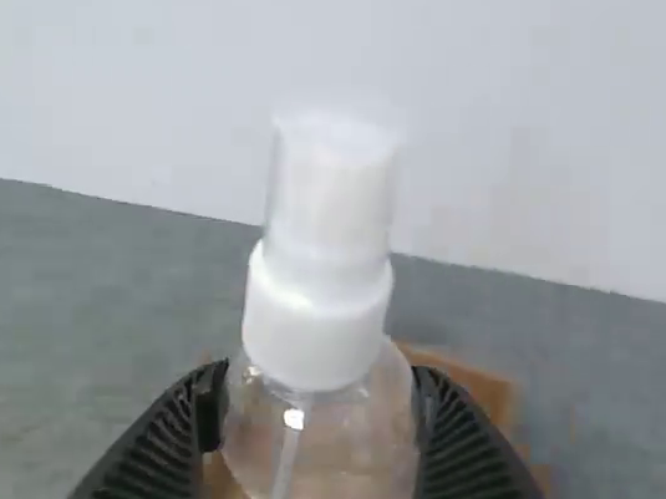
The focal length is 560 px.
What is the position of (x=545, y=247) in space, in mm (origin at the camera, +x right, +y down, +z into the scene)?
(217, -2, 570)

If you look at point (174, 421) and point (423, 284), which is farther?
point (423, 284)

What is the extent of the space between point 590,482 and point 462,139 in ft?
0.959

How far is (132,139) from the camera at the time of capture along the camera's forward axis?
1.751 ft

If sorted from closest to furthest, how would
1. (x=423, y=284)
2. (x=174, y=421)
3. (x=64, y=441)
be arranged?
(x=174, y=421), (x=64, y=441), (x=423, y=284)

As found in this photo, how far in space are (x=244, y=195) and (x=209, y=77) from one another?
12.2 cm

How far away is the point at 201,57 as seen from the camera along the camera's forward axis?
18.69 inches

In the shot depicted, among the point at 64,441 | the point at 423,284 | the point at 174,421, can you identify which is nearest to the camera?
the point at 174,421

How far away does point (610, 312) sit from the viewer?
0.534m

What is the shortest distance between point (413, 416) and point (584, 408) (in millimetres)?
391

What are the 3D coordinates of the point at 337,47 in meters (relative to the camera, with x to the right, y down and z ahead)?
(0.004, -0.160, 0.452)

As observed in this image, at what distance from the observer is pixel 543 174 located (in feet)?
1.683

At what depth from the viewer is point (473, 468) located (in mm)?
91

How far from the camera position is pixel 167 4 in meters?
0.449

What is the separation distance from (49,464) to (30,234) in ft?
0.785

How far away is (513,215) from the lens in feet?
1.799

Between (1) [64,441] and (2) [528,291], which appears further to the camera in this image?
(2) [528,291]

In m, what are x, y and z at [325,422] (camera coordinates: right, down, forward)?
(-0.001, 0.034, 0.110)

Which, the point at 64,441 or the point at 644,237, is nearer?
the point at 64,441

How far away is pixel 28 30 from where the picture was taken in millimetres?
477

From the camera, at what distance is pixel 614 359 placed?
491mm

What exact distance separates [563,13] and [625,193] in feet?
0.625

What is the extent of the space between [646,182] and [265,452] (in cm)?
49.8
